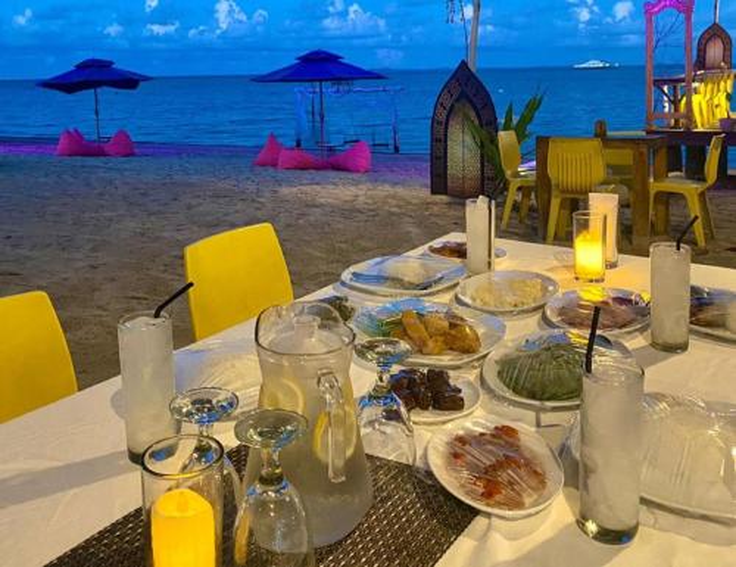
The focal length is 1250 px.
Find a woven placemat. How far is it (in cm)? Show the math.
Pixel: (371, 544)
Endpoints: (47, 564), (474, 514)
Size in pixels = sqrt((474 - 47)^2 + (564 - 514)^2) = 430 px
Physical size: about 42.0 cm
Depth = focal length * physical size / size in pixels = 1250 * 42.0 / 430 = 122.1 cm
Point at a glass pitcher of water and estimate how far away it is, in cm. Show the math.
Pixel: (326, 408)
Endpoints: (296, 302), (340, 538)
Size in pixels = sqrt((340 - 296)^2 + (538 - 302)^2) = 240 px
Physical size: about 22.3 cm
Depth = focal length * physical size / size in pixels = 1250 * 22.3 / 240 = 116.1 cm
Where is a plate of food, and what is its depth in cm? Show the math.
Pixel: (433, 330)
Endpoints: (354, 318), (498, 342)
Size in pixels = sqrt((498 - 354)^2 + (342 - 318)^2) = 146 px
Physical size: about 20.1 cm
Depth = focal length * physical size / size in pixels = 1250 * 20.1 / 146 = 172.1 cm
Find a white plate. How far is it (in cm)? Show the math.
Pixel: (451, 358)
Endpoints: (354, 317), (502, 339)
Size in pixels = sqrt((502 - 354)^2 + (339 - 317)^2) = 150 px
Physical size: about 21.1 cm
Depth = focal length * physical size / size in pixels = 1250 * 21.1 / 150 = 175.8 cm
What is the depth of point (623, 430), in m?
1.166
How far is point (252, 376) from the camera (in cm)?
157.4
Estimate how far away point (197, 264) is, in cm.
213.8
